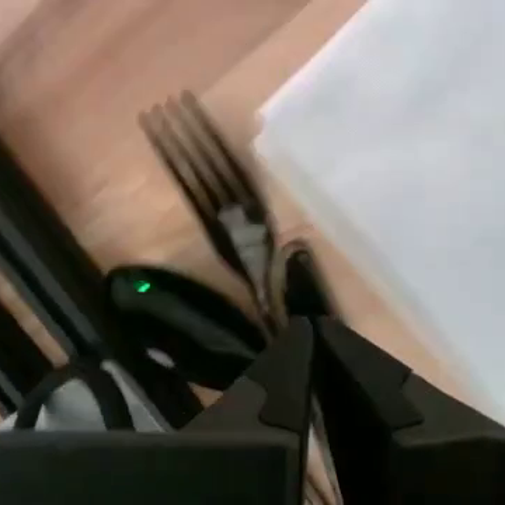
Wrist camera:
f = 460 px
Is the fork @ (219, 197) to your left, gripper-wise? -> yes
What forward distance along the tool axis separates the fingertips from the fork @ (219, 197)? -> 0.044 metres
